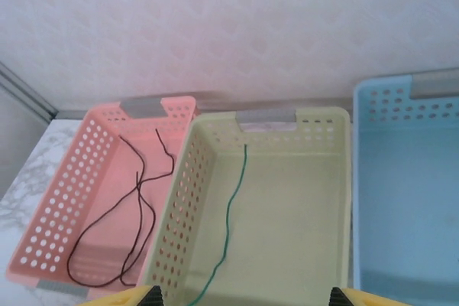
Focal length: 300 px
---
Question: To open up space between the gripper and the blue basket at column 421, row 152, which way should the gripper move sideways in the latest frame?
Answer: Left

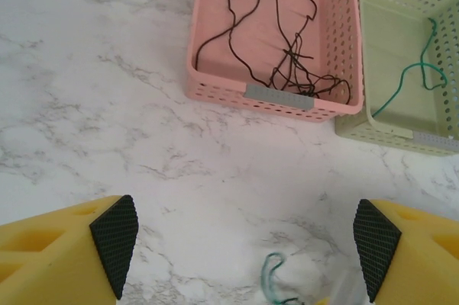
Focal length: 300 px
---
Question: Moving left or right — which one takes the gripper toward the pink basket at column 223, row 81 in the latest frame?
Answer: Left

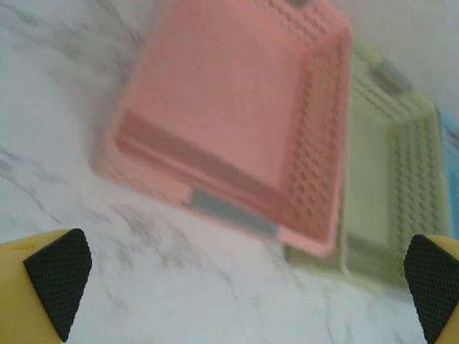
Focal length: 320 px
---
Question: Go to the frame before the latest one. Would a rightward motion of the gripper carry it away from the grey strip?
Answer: No

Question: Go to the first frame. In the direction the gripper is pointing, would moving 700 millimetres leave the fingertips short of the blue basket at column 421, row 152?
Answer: No

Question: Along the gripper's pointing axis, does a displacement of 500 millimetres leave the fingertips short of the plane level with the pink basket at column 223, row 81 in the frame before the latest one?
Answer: No

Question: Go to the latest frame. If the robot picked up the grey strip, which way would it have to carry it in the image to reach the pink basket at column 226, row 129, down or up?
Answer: Up

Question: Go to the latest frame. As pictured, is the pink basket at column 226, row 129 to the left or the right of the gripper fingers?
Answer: Left

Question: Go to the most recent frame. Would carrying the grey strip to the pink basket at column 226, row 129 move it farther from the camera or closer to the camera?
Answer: Farther

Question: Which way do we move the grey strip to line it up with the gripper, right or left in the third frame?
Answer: Right

